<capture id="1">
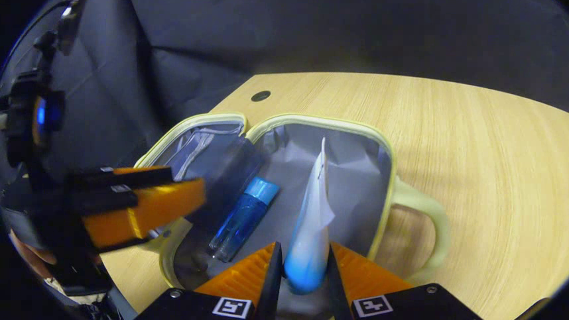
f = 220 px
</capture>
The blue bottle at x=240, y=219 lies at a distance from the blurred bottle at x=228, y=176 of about 6.5 cm.
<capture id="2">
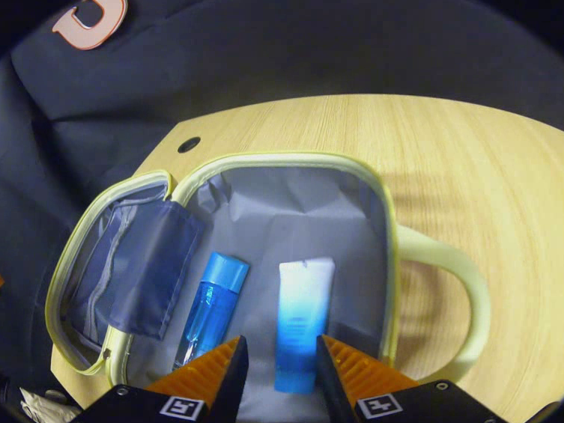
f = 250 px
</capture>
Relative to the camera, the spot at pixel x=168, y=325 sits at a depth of 18.6 cm.
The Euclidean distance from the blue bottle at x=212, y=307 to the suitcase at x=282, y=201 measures 14.0 cm.
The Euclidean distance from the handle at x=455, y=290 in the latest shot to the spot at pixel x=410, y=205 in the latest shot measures 10.9 cm.
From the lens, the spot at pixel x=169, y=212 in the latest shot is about 22.2 cm away.
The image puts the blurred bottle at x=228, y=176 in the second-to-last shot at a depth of 27.3 cm.
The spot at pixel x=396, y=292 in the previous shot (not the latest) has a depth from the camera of 6.6 cm.
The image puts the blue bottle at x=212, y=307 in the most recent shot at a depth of 18.5 cm.
